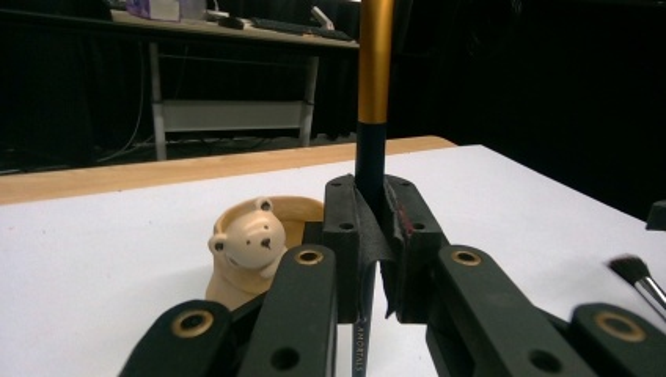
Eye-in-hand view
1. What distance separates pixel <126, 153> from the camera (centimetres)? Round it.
about 167 cm
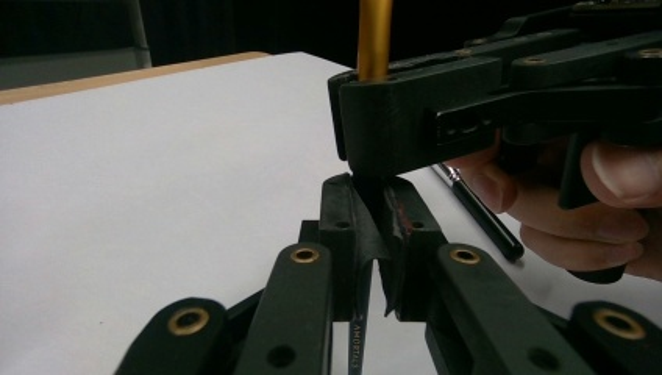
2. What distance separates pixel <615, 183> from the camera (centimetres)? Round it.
about 9 cm
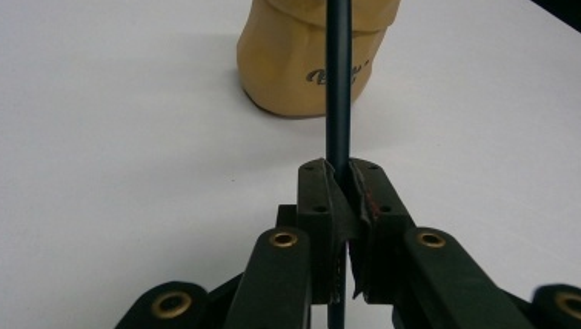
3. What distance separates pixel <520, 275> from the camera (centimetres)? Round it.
about 16 cm
